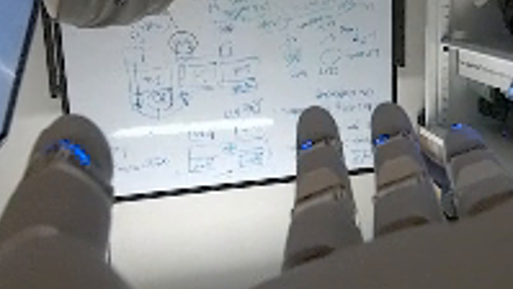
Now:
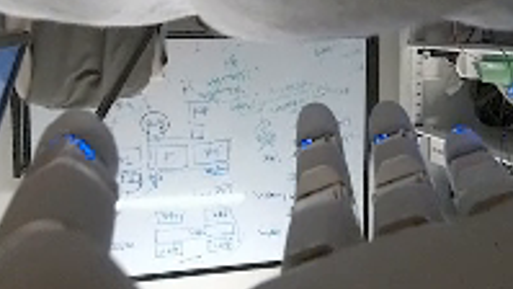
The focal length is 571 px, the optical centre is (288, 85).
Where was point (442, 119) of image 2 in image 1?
[469, 33]
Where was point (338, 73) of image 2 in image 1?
out of view
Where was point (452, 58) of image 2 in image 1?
out of view
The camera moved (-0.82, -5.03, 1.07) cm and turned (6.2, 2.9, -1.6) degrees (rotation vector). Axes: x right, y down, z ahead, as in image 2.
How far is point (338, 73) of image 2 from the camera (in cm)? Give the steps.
Same point in image 1: out of view, so can't triangulate
Estimated depth: about 206.4 cm
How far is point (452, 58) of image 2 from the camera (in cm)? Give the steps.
Same point in image 1: out of view, so can't triangulate
Estimated depth: about 206.8 cm
